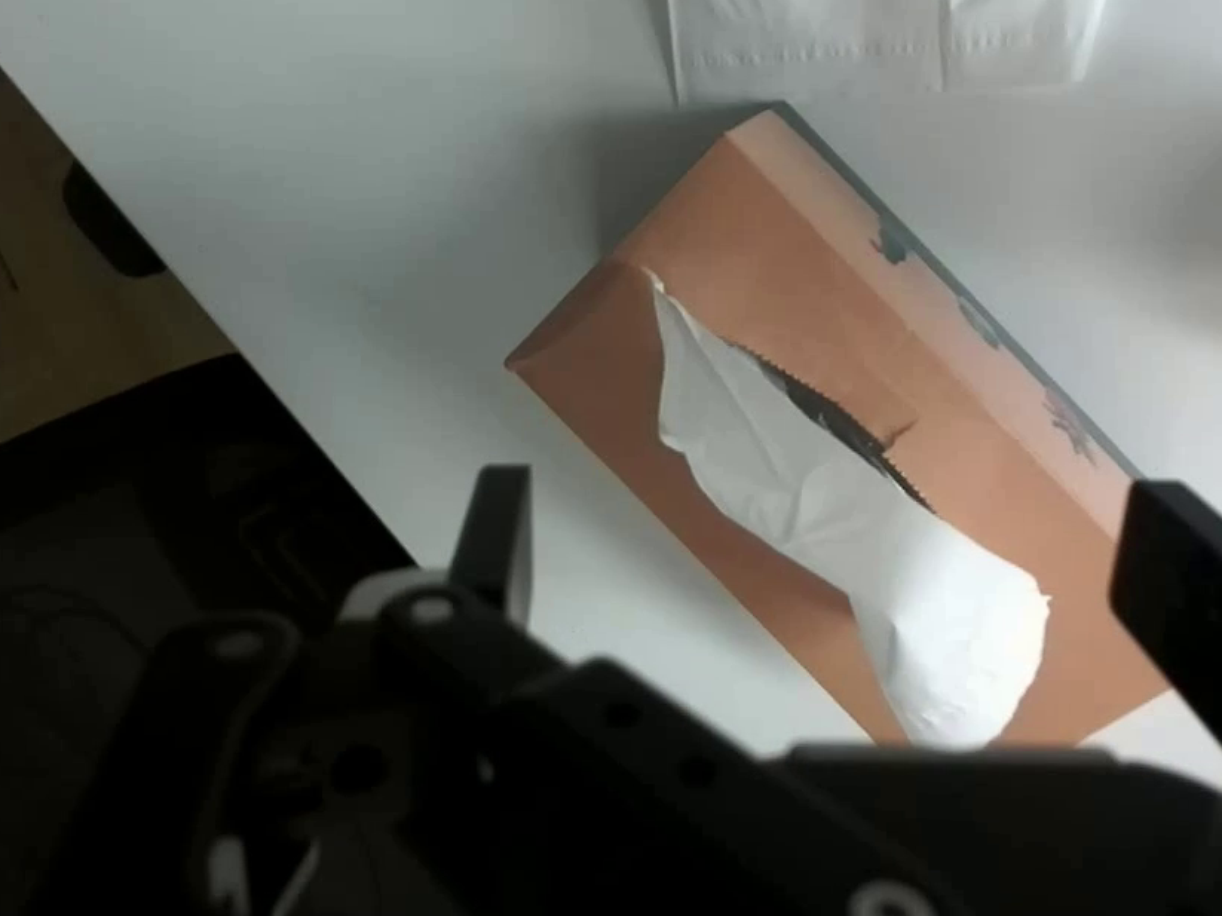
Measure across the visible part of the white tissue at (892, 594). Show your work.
Physical span ≈ 12.0 cm
Edges: (659, 411), (1021, 696)
Apparent span = √((1021 − 659)² + (696 − 411)²) = 461 px
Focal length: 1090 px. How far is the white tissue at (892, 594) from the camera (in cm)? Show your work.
Distance = focal length × physical span / apparent span = 1090 × 12.0 / 461 = 28.4 cm
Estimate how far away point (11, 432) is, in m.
1.657
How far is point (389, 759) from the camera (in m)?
0.115
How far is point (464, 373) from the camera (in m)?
0.542
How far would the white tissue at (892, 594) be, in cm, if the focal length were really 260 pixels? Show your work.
Distance = focal length × physical span / apparent span = 260 × 12.0 / 461 = 6.8 cm
